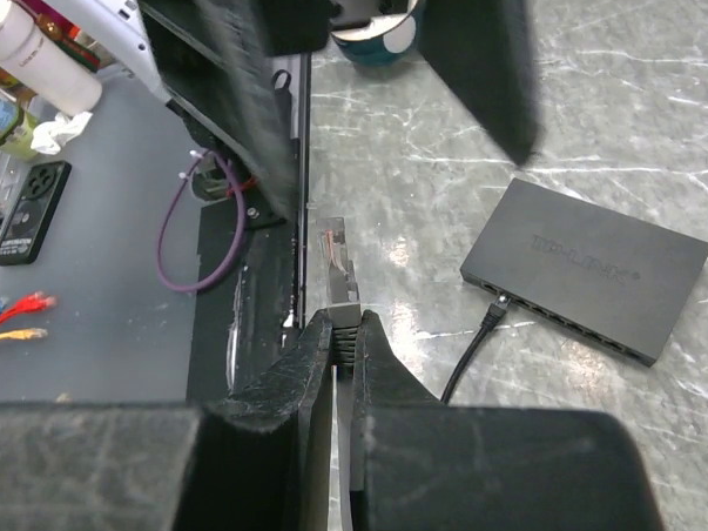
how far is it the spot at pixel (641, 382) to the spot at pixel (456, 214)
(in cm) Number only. 20.8
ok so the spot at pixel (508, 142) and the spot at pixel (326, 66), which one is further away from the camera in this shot spot at pixel (326, 66)
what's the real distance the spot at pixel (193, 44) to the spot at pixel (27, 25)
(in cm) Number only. 70.6
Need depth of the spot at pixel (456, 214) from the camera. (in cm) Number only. 44.4
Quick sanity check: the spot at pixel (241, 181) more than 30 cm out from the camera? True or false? True
